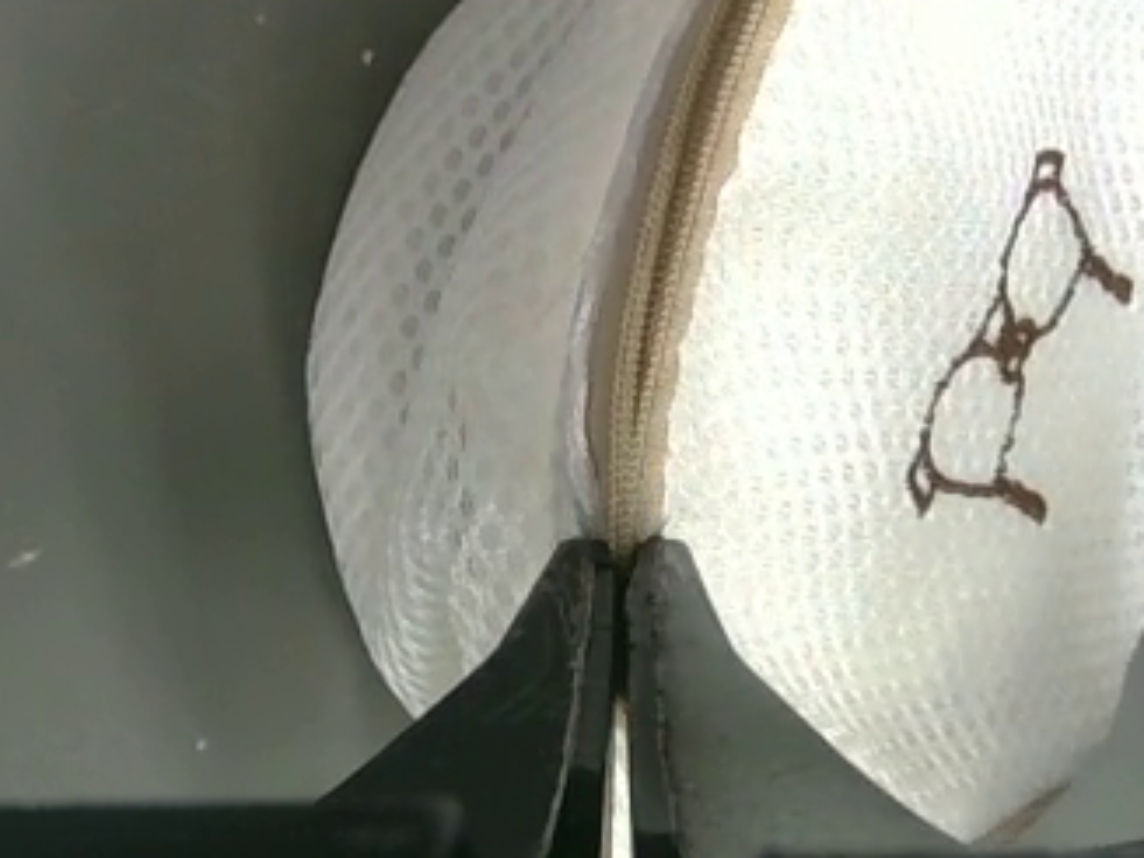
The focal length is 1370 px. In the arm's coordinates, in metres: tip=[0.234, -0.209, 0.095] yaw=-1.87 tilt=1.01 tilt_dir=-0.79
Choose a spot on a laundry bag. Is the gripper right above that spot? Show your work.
Laundry bag: at (799, 229)
Going straight down, the gripper lands at: (446, 537)
Error right in the image ≈ 0.027 m
Error up in the image ≈ 0.039 m
Image right, in the arm's axes = (cos(yaw), sin(yaw)) = (cos(-1.87), sin(-1.87)) = (-0.295, -0.956)
Image up, in the arm's axes = (-sin(yaw), cos(yaw)) = (0.956, -0.295)
Move = error right × image right + error up × image up = 0.027 × (-0.295, -0.956) + 0.039 × (0.956, -0.295) = (0.029, -0.037) m
Goal = tip + move = (0.234, -0.209) + (0.029, -0.037) = (0.263, -0.246) m
Length of the move = √(0.029² + (-0.037)²) = 0.047 m
Lined up (within 0.02 m)? 0.047 ≥ 0.02, so no
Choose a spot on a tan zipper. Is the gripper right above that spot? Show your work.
Tan zipper: at (722, 64)
Going straight down, the gripper lands at: (446, 537)
Error right in the image ≈ 0.001 m
Error up in the image ≈ 0.052 m
Image right, in the arm's axes = (cos(yaw), sin(yaw)) = (cos(-1.87), sin(-1.87)) = (-0.295, -0.956)
Image up, in the arm's axes = (-sin(yaw), cos(yaw)) = (0.956, -0.295)
Move = error right × image right + error up × image up = 0.001 × (-0.295, -0.956) + 0.052 × (0.956, -0.295) = (0.049, -0.016) m
Goal = tip + move = (0.234, -0.209) + (0.049, -0.016) = (0.283, -0.225) m
Length of the move = √(0.049² + (-0.016)²) = 0.052 m
Lined up (within 0.02 m)? 0.052 ≥ 0.02, so no
